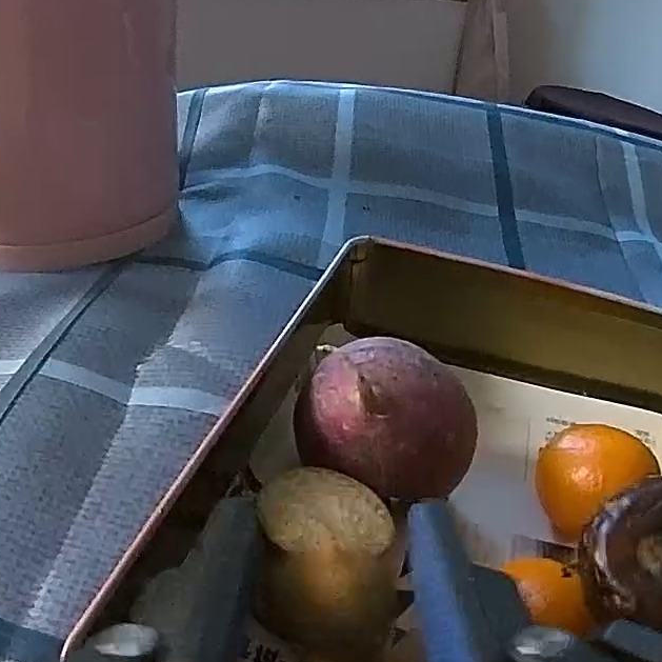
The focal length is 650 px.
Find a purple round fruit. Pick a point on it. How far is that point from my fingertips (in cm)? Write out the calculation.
Where the fingertips would meet: at (325, 518), depth ≈ 13.1 cm
Purple round fruit: at (385, 417), depth ≈ 15.8 cm
Ahead = object depth − fingertip depth = 15.8 − 13.1 = 2.7 cm
Right of the fingertips ≈ 1.5 cm
Down from the fingertips ≈ -1.8 cm
Total distance = √(ahead² + right² + down²) = √(2.7² + 1.5² + (-1.8)²) = 3.6 cm
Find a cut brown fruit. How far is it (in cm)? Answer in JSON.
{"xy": [327, 552], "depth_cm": 13.3}
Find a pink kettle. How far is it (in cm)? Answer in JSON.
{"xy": [17, 36], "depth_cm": 23.4}
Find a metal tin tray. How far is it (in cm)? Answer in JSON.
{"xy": [533, 299], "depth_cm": 23.4}
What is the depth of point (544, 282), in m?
0.23
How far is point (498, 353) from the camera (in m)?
0.25
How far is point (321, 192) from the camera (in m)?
0.37
